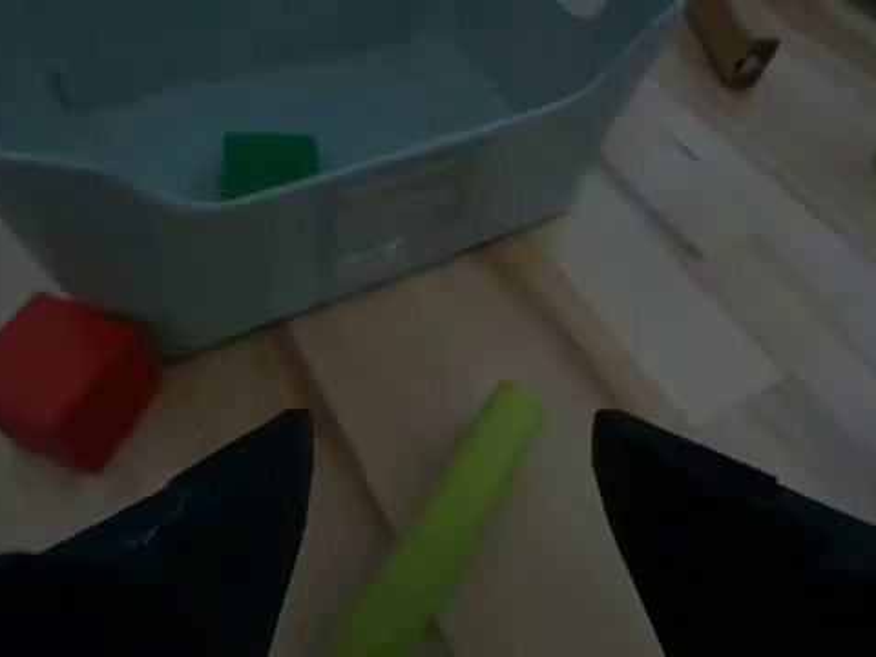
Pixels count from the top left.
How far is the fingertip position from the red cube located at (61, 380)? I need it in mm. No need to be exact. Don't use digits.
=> ninety-four millimetres
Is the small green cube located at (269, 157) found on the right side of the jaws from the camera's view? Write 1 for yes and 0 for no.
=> 0
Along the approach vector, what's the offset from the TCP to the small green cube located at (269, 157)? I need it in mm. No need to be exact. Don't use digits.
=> one hundred nine millimetres
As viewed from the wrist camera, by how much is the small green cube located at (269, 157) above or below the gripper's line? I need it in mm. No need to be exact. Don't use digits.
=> forty-one millimetres up
